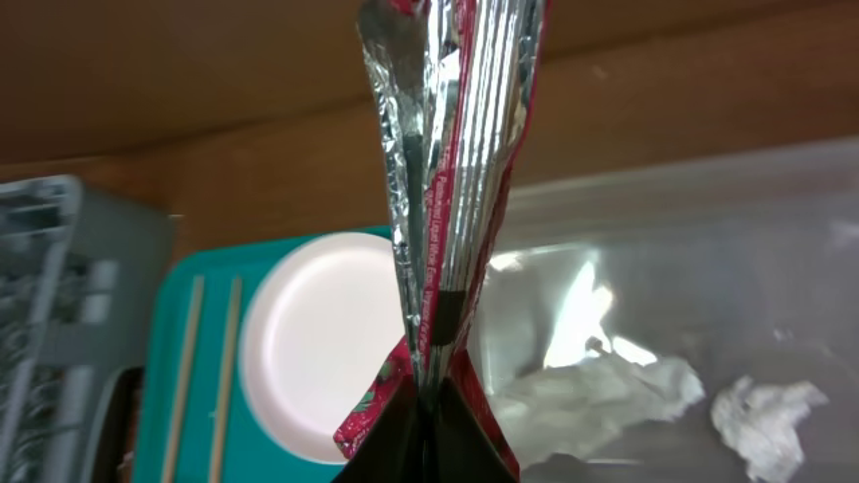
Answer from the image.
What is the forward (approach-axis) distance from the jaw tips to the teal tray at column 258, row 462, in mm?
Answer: 192 mm
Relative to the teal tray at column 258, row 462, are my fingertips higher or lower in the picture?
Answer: Higher
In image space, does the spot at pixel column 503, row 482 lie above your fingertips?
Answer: No
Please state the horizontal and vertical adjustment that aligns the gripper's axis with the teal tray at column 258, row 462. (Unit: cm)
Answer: Left: 14.9 cm and down: 26.5 cm
